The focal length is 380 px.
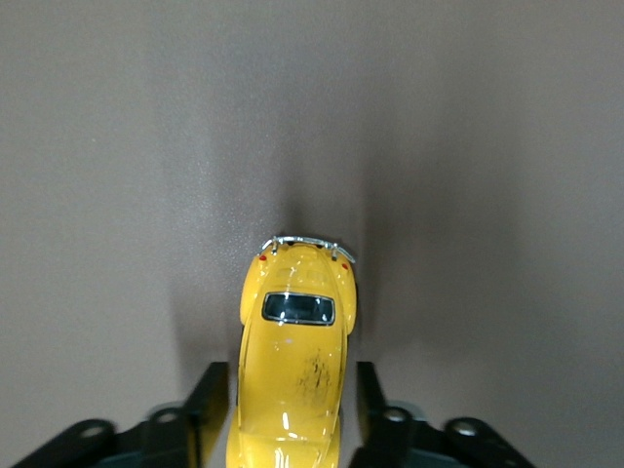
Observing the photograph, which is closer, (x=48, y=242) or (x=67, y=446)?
(x=67, y=446)

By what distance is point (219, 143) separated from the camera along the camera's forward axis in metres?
0.153

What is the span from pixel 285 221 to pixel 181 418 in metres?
0.080

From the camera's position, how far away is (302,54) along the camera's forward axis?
0.149 m

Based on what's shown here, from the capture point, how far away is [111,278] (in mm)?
158

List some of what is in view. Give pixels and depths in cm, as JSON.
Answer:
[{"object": "yellow beetle car", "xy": [292, 342], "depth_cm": 12.5}]

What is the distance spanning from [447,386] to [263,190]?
4.61 inches

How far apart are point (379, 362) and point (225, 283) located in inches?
2.94

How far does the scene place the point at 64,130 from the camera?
0.151 meters

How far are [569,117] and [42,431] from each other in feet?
0.861

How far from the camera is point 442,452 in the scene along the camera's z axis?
0.340 feet

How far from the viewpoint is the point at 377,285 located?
0.526 ft

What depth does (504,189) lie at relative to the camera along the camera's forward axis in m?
0.157

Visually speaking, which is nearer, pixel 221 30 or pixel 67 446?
pixel 67 446

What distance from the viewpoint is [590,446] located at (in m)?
0.171

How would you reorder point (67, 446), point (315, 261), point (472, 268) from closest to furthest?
point (67, 446) → point (315, 261) → point (472, 268)

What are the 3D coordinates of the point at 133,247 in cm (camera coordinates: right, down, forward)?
(-7.6, 0.4, 15.7)

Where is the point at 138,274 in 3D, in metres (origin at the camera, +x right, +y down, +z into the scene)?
(-0.074, 0.015, 0.158)
